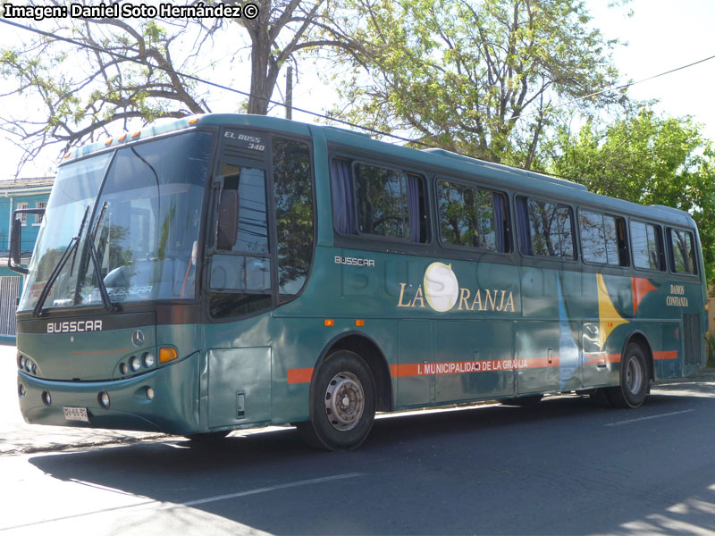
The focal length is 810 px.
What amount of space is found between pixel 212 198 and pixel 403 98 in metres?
11.9

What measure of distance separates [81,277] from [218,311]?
60.3 inches

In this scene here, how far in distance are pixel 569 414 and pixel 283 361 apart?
23.9 ft

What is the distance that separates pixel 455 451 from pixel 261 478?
2.71 meters

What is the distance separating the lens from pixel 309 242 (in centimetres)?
863

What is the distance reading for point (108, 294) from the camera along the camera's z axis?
7719 millimetres

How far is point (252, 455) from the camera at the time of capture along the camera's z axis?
888cm

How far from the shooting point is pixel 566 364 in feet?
42.6

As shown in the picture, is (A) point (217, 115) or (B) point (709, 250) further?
(B) point (709, 250)

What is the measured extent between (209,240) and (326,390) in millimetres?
2225

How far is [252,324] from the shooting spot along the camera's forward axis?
7.89 metres

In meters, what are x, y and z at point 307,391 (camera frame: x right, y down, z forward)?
(-0.52, 1.28, 8.41)

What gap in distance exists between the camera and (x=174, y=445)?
32.2 feet

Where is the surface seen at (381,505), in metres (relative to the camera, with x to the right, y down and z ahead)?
(0.19, 1.85, 6.33)

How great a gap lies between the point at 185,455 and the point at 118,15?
10437 millimetres

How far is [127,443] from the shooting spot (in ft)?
33.4

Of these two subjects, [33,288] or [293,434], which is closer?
[33,288]

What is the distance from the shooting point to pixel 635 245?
49.9 feet

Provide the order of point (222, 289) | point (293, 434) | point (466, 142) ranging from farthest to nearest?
point (466, 142), point (293, 434), point (222, 289)

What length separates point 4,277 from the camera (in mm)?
35562

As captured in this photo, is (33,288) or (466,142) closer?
(33,288)

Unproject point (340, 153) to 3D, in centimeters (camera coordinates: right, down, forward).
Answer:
(-19, -131, 927)

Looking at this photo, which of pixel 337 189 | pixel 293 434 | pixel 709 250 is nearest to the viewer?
pixel 337 189
